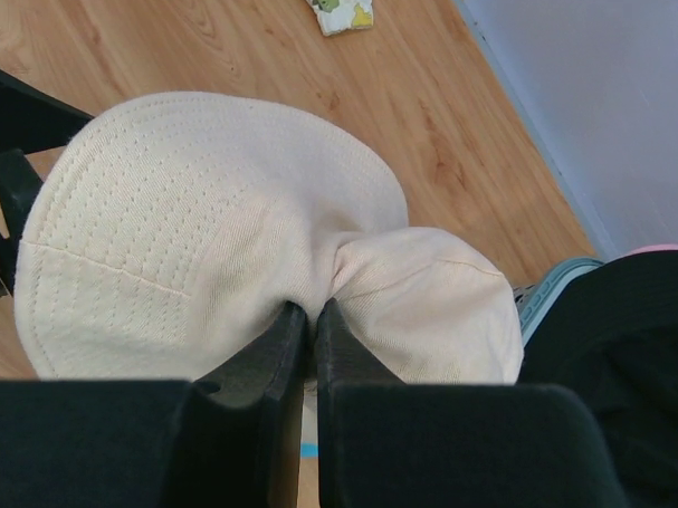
The scene depth at the cream hat at pixel (202, 220) is 0.15 metres.
Of the two, the patterned cloth at pixel (339, 7) and the black hat at pixel (626, 343), the farther is the patterned cloth.
Looking through the camera, point (541, 5) is about 0.54 metres away.
Of the wooden table at pixel (202, 41) and the basket at pixel (544, 293), the more distant from the viewpoint is the wooden table.
The distance from the camera to point (225, 237) is 0.15 metres.
The depth gap between point (459, 278) and the farther point (675, 373) is 0.21 metres.
The estimated distance from point (541, 5) to the basket at pixel (544, 293) is 0.39 metres.
The z-distance from the camera to point (208, 365) is 0.16 metres.
